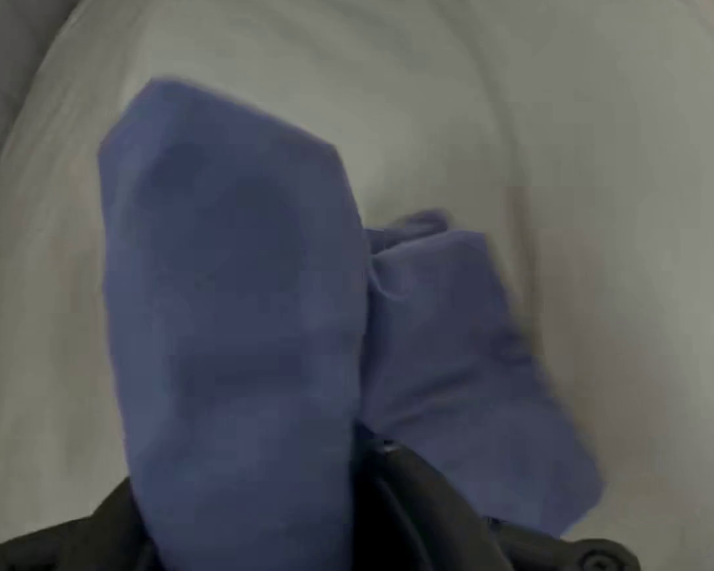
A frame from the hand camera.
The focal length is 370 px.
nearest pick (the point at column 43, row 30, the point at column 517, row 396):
point at column 517, row 396
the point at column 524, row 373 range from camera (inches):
8
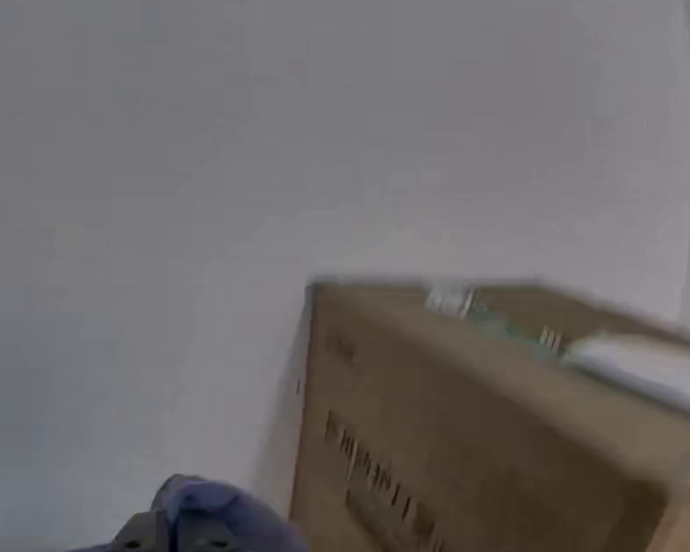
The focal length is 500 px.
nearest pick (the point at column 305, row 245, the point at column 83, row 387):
point at column 83, row 387
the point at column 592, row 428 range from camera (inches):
15
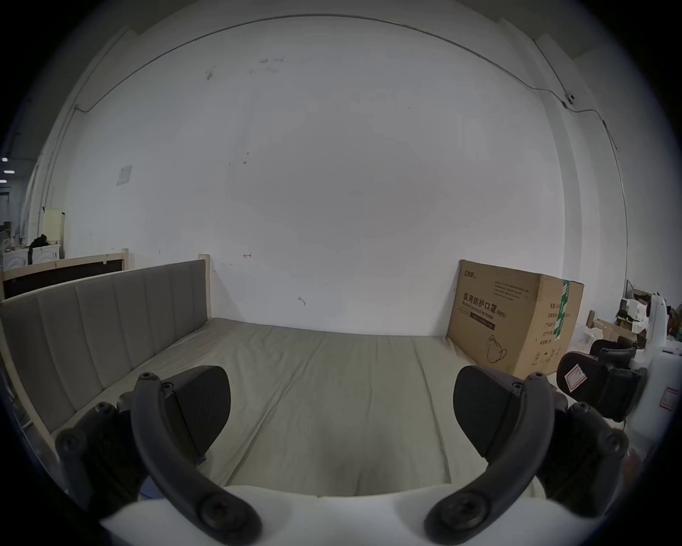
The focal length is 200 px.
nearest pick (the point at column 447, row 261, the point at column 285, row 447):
point at column 285, row 447
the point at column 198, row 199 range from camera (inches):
39
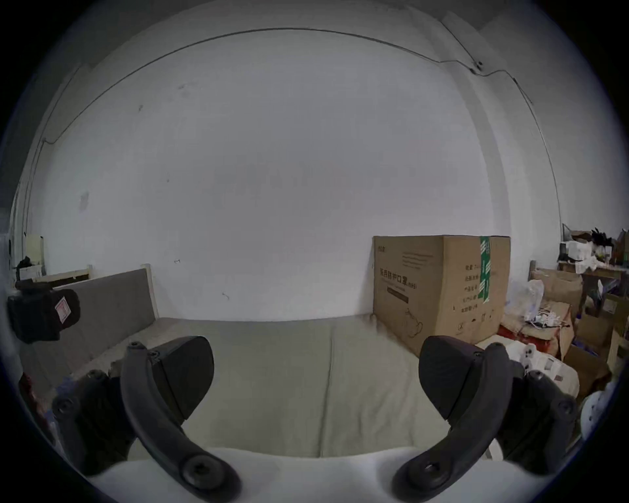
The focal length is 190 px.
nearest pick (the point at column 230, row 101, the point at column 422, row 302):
point at column 422, row 302
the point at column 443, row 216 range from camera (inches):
46
